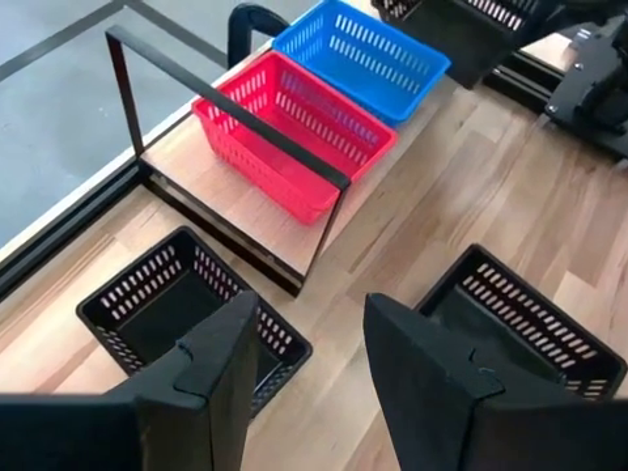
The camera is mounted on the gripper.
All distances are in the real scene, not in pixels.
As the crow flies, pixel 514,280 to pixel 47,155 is 65.1 inches.
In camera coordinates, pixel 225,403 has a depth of 2.6 inches.
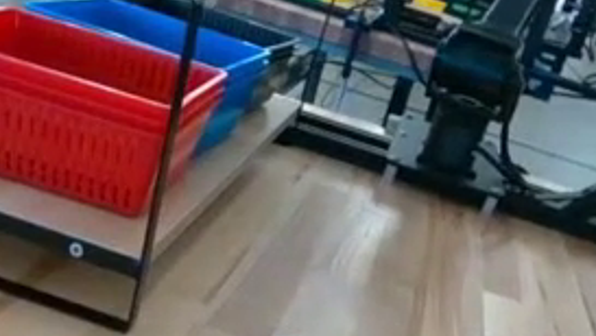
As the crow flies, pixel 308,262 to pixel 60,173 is 7.7 inches.
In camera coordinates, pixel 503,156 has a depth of 30.1 inches.
